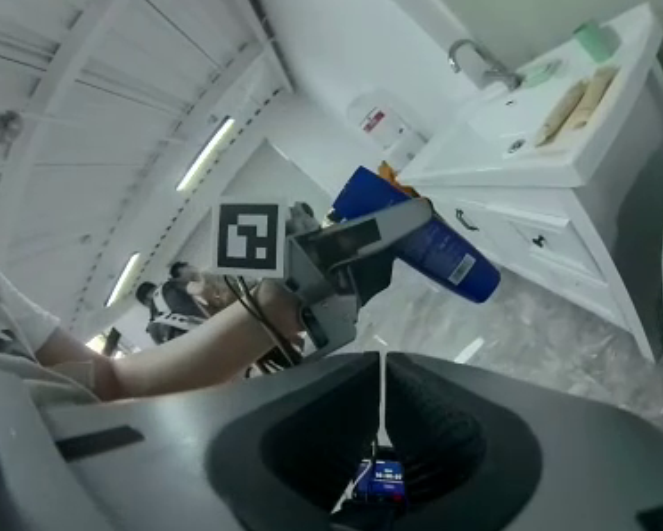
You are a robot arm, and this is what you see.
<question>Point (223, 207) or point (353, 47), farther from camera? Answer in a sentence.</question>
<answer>Looking at point (223, 207) and point (353, 47), the one further back is point (353, 47).</answer>
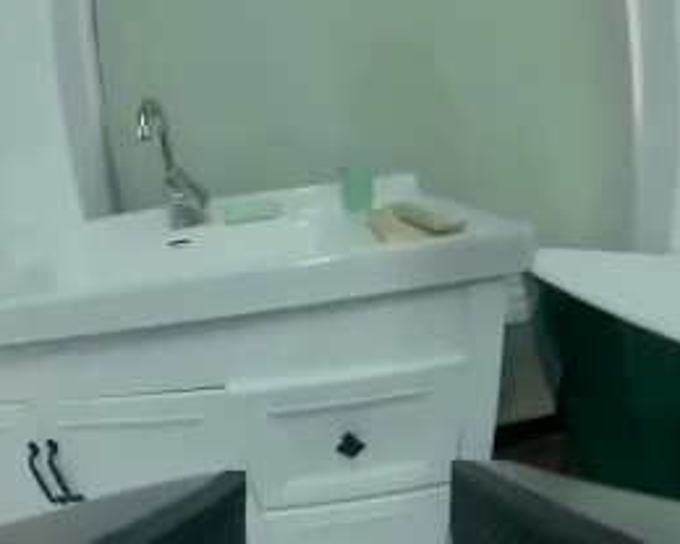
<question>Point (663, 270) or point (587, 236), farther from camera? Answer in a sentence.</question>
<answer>Looking at point (663, 270) and point (587, 236), the one further back is point (587, 236).</answer>
